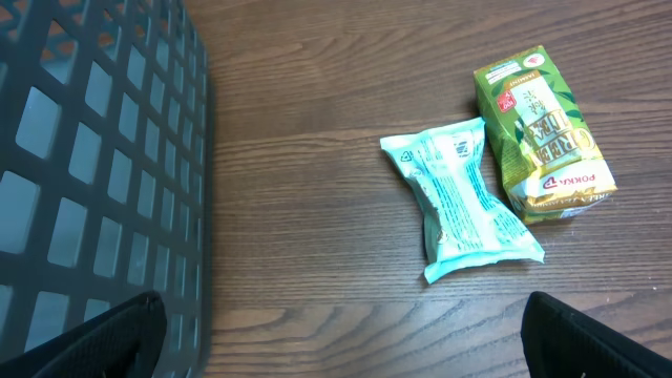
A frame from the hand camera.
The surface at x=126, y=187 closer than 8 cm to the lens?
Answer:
no
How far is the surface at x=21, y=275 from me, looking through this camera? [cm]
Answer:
roughly 11.0 cm
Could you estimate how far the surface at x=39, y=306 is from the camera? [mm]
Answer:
roughly 115 mm
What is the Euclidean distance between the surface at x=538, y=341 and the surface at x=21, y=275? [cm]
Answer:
roughly 15.3 cm
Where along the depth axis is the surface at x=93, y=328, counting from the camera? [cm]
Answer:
roughly 6.9 cm
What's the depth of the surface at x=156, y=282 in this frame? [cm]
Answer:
roughly 18.6 cm
